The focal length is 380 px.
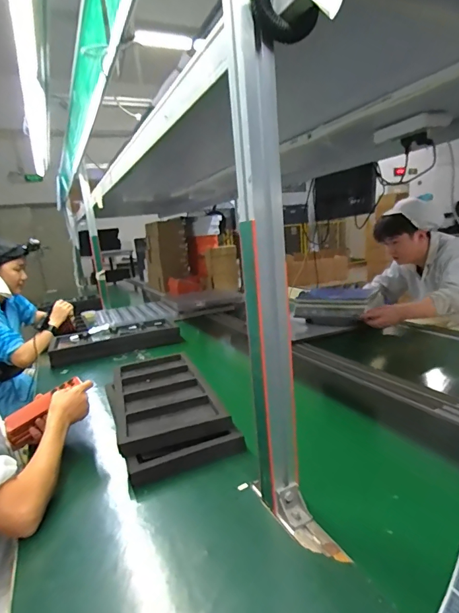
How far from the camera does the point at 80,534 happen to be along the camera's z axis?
1.874 feet

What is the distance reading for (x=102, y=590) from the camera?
1.479 feet

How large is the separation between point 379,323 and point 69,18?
1477 millimetres

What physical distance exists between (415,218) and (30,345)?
1.70m

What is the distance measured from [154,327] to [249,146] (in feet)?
4.00

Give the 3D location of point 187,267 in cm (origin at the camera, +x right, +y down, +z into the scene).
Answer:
(-31.1, -27.9, 286.2)

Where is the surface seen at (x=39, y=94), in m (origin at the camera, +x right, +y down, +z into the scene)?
(-0.878, -0.973, 1.857)

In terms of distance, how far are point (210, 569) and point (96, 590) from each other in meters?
0.14

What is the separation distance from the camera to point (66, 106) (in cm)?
212.8

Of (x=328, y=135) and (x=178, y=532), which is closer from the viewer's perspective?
(x=178, y=532)

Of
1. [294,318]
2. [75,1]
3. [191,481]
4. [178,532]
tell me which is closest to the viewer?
[178,532]

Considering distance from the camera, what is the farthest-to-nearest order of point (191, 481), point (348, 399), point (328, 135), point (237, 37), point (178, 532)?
point (348, 399), point (328, 135), point (191, 481), point (178, 532), point (237, 37)

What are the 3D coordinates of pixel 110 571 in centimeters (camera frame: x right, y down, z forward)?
(-15.3, 34.2, 47.4)

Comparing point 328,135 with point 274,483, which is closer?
point 274,483

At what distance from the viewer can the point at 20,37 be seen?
4.163ft

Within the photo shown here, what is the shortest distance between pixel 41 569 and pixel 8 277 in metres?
1.30

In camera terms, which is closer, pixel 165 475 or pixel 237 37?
pixel 237 37

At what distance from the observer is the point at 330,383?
1968 mm

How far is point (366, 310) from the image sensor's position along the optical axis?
1.39 m

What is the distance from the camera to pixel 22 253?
66.08 inches

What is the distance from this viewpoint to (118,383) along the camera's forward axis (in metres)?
1.01

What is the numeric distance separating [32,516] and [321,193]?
169.4 cm

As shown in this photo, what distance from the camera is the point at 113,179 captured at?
1437 millimetres
